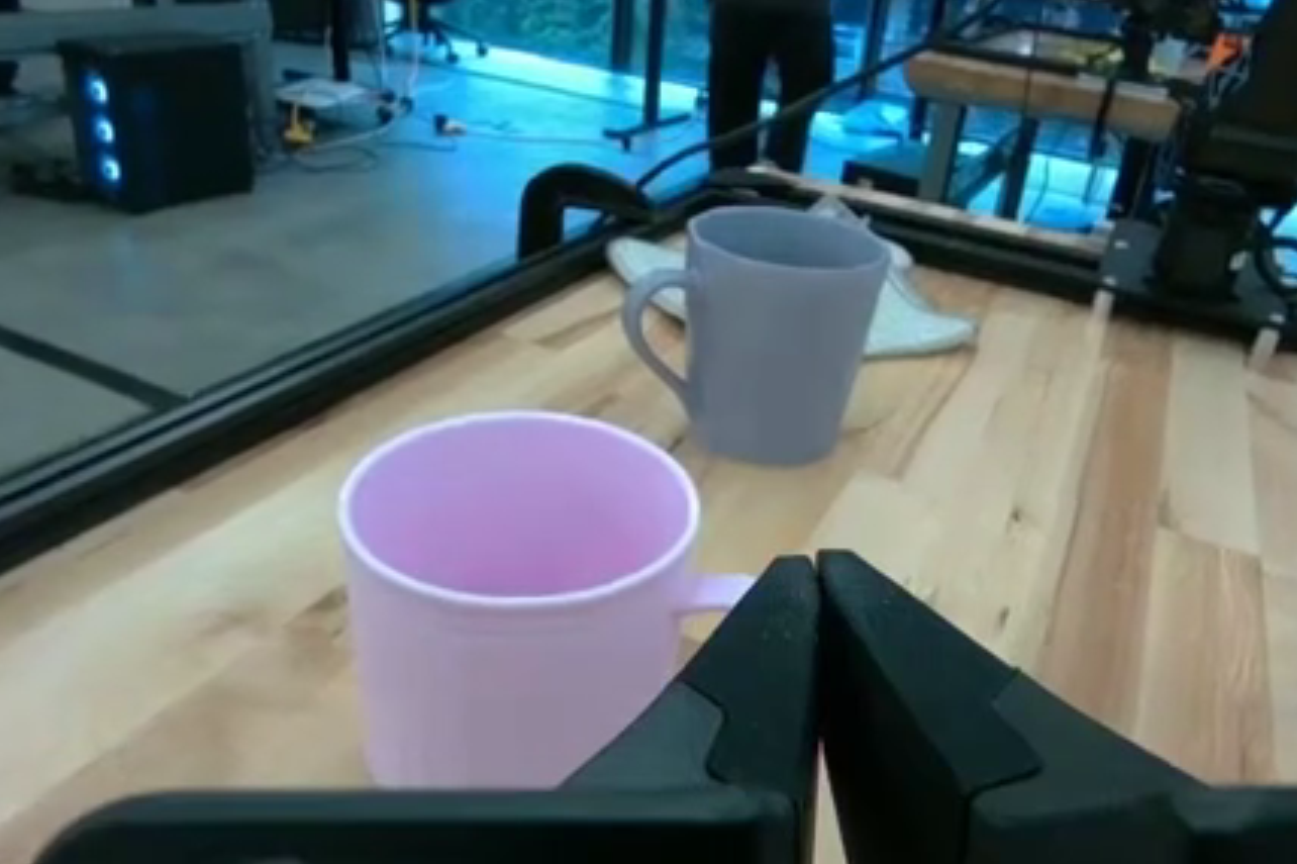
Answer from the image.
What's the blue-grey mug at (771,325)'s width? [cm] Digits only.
10.6
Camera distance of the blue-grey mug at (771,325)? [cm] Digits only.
40.7
